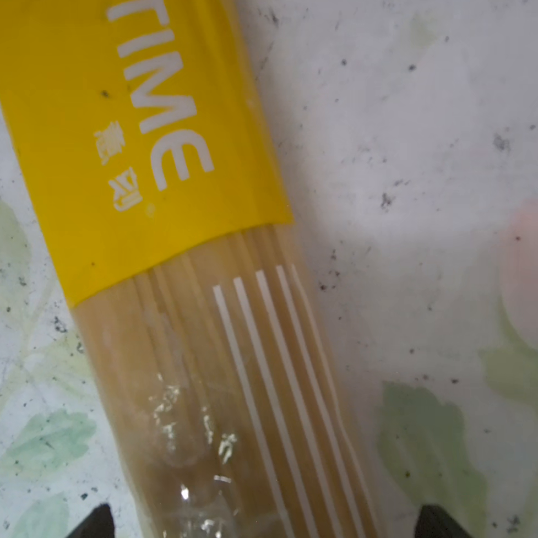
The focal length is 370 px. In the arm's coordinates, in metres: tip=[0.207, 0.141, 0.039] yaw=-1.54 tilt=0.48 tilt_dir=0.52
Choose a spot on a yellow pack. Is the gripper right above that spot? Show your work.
Yellow pack: pixel (137, 110)
Going straight down, the gripper lands at: (261, 528)
Gap right in the image ≈ -0.032 m
Gap up in the image ≈ 0.100 m
Image right, in the arm's axes = (cos(yaw), sin(yaw)) = (cos(-1.54), sin(-1.54)) = (0.031, -1.000)
Image up, in the arm's axes = (-sin(yaw), cos(yaw)) = (1.000, 0.031)
Move = gap right × image right + gap up × image up = -0.032 × (0.031, -1.000) + 0.100 × (1.000, 0.031) = (0.099, 0.035) m
Goal = tip + move = (0.207, 0.141) + (0.099, 0.035) = (0.306, 0.176) m
Distance to move = √(0.099² + 0.035²) = 0.105 m
Lined up (within 0.02 m)? 0.105 ≥ 0.02, so no
